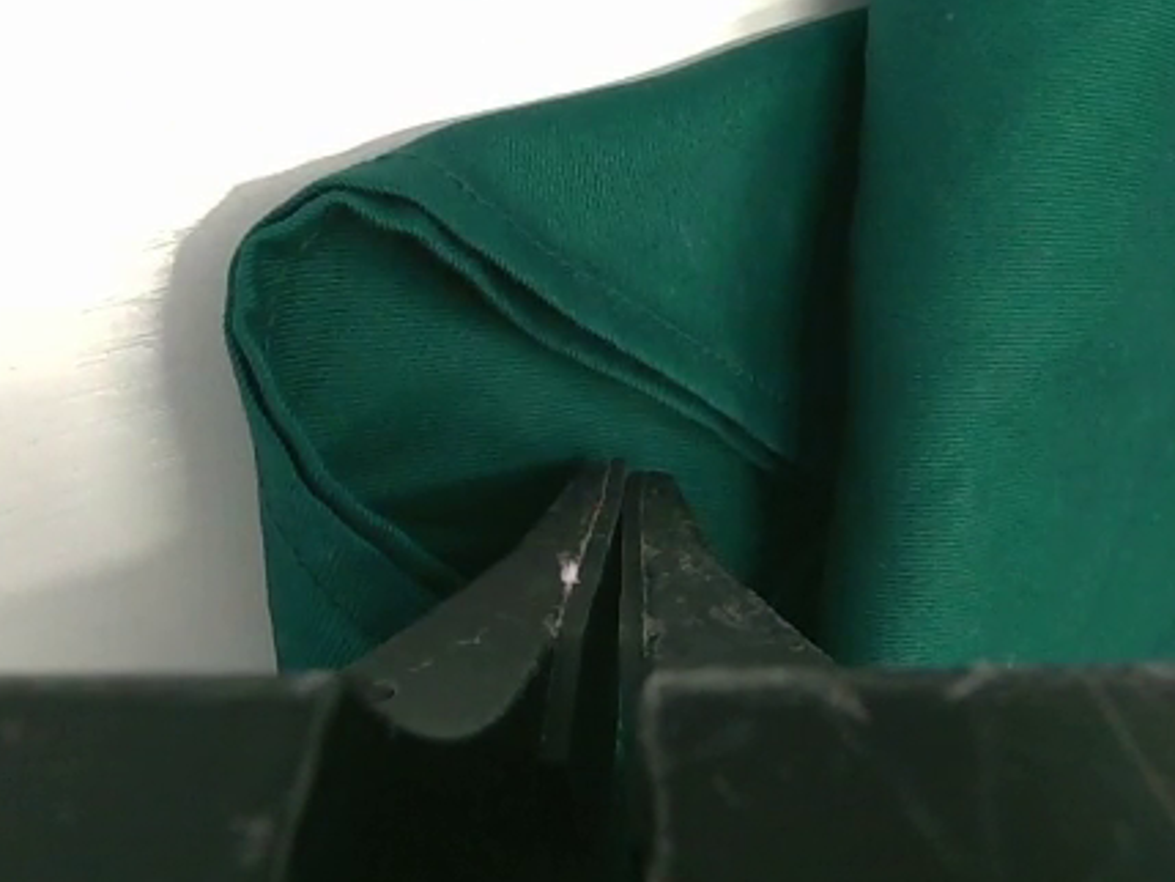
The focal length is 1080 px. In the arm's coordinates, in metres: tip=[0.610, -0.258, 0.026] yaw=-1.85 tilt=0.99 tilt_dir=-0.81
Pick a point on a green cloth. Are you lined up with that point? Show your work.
Green cloth: at (1069, 283)
Going straight down, the gripper lands at: (607, 478)
Error right in the picture ≈ 0.067 m
Error up in the picture ≈ 0.027 m
Picture right, in the arm's axes = (cos(yaw), sin(yaw)) = (cos(-1.85), sin(-1.85)) = (-0.276, -0.961)
Picture up, in the arm's axes = (-sin(yaw), cos(yaw)) = (0.961, -0.276)
Move = error right × picture right + error up × picture up = 0.067 × (-0.276, -0.961) + 0.027 × (0.961, -0.276) = (0.007, -0.072) m
New position = tip + move = (0.610, -0.258) + (0.007, -0.072) = (0.617, -0.330) m
Distance to move = √(0.007² + (-0.072)²) = 0.072 m
Lined up (within 0.02 m)? 0.072 ≥ 0.02, so no
